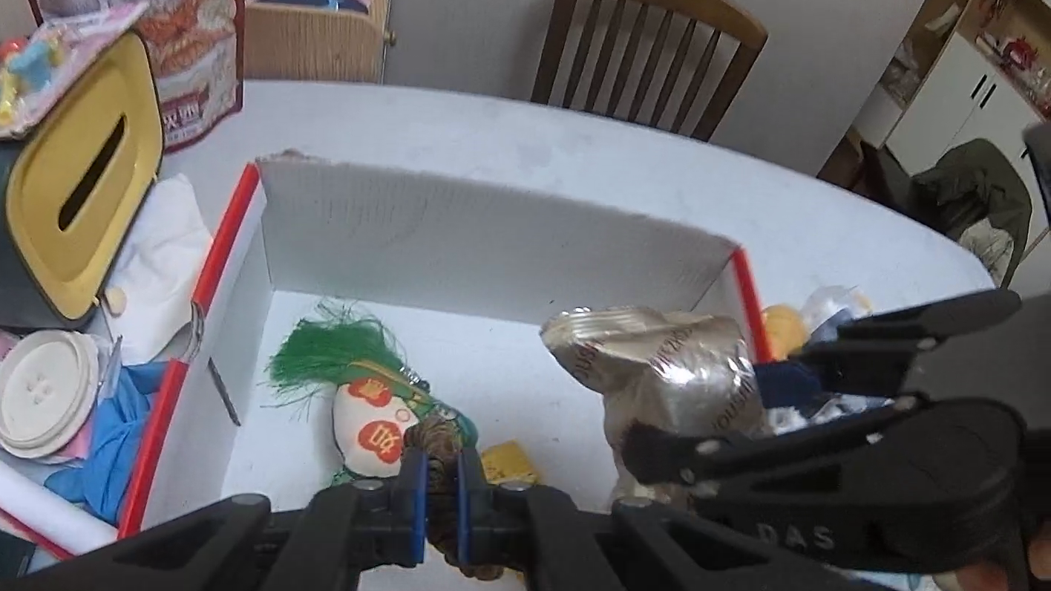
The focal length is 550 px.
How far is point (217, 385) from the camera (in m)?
0.221
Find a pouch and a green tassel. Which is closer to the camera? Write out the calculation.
Pouch: pixel (666, 375), depth ≈ 15.8 cm
Green tassel: pixel (336, 350), depth ≈ 30.1 cm
Compare the depths: 15.8 < 30.1
Closer: pouch
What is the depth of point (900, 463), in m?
0.090
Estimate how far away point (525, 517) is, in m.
0.097
